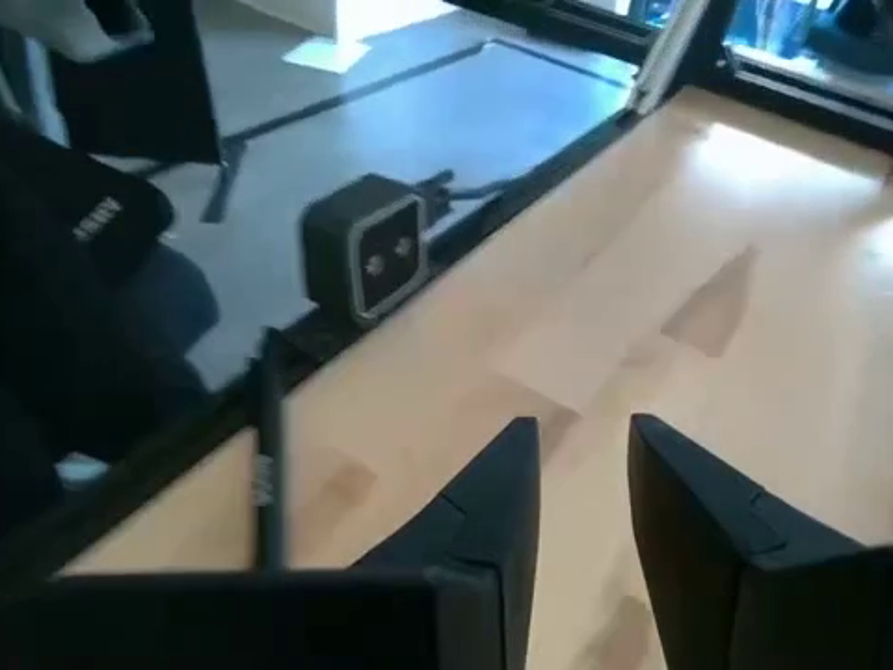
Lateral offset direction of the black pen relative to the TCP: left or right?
I'd say left.
